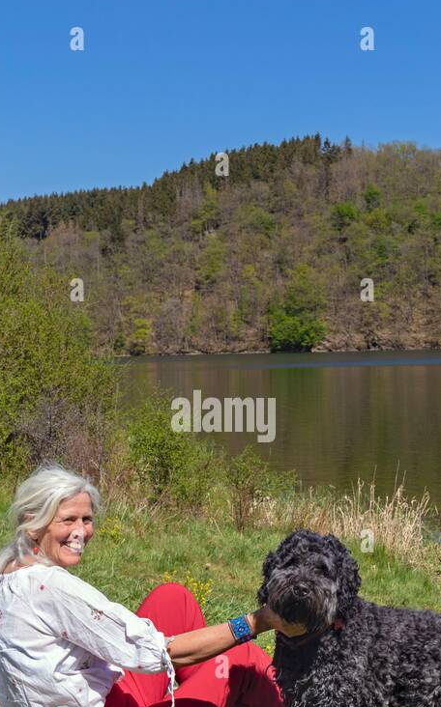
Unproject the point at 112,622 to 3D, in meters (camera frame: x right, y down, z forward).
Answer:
(-0.47, 1.17, 4.19)

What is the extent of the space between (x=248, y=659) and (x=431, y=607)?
705 centimetres

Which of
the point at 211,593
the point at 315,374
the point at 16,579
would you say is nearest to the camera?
the point at 16,579

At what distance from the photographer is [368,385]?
6344 cm

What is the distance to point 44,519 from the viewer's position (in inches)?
178

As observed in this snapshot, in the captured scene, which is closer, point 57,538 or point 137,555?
point 57,538

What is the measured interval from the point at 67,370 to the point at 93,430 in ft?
6.54

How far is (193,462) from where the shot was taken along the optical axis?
59.8 feet

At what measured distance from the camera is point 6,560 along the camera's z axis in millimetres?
4538

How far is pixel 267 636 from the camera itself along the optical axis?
8.28 m

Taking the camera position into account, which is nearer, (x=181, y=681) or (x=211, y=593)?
(x=181, y=681)

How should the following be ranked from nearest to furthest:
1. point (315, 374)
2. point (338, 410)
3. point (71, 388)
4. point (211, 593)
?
point (211, 593), point (71, 388), point (338, 410), point (315, 374)

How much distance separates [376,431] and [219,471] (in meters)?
22.0

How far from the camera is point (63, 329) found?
72.5 feet

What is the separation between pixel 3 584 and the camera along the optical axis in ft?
14.3

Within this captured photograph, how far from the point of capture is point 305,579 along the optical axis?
170 inches

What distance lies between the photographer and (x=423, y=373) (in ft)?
241

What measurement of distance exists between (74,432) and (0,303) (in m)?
2.97

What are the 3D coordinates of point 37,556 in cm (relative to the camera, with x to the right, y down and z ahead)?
(-85, 94, 451)

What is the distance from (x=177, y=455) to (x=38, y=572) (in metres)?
13.7

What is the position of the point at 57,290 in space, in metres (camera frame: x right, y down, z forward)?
(-3.74, -1.43, 22.99)

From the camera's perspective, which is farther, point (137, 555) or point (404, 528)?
point (404, 528)

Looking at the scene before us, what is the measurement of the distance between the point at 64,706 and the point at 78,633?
0.39 metres
